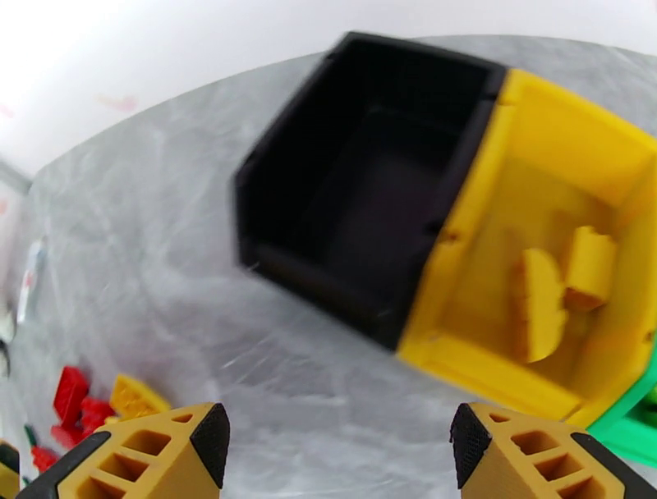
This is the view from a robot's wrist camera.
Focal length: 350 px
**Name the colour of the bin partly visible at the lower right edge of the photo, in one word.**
Green

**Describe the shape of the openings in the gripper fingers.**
The openings are roughly four-sided with rounded corners.

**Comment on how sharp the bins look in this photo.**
The bins look somewhat blurry, with soft edges.

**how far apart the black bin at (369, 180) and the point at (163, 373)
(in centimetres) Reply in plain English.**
As the crow flies, the black bin at (369, 180) to the point at (163, 373) is 22.9 cm.

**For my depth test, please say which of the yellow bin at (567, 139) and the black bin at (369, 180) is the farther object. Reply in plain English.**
Of the yellow bin at (567, 139) and the black bin at (369, 180), the more distant from the viewpoint is the black bin.

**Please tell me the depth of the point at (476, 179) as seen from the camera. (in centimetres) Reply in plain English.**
Seen from the camera, the point at (476, 179) lies at a depth of 15.1 cm.

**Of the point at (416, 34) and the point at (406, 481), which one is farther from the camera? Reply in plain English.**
Looking at the point at (406, 481) and the point at (416, 34), the one further back is the point at (416, 34).

